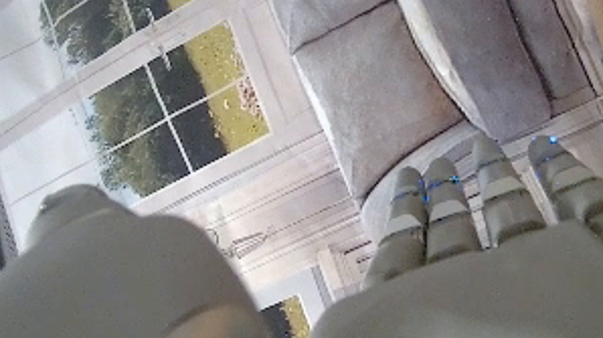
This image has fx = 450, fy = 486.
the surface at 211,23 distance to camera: 626 mm.
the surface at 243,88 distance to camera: 618 mm.
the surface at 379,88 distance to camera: 552 mm.
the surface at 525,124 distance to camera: 495 mm.
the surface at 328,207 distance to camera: 592 mm.
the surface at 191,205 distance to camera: 667 mm.
